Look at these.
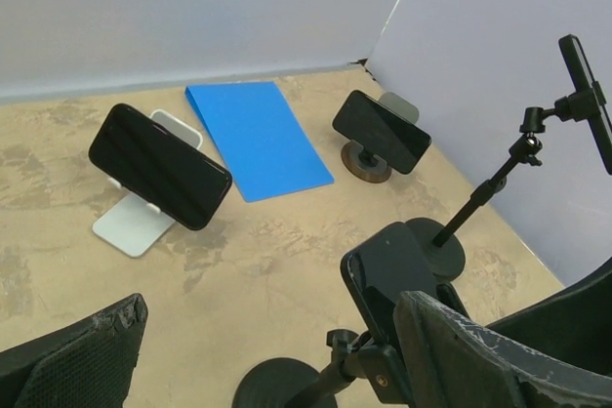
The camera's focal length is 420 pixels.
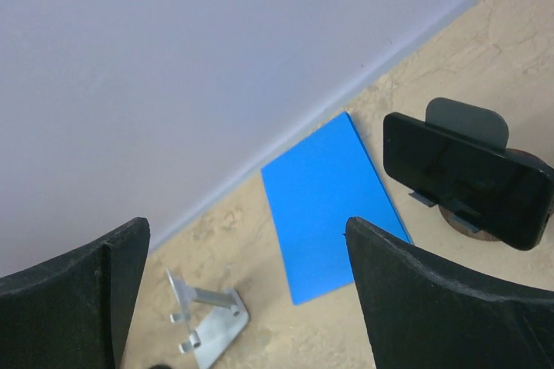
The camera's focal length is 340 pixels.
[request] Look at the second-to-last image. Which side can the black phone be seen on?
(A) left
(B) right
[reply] (A) left
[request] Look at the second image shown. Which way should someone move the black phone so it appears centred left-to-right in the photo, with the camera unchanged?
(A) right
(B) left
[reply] (B) left
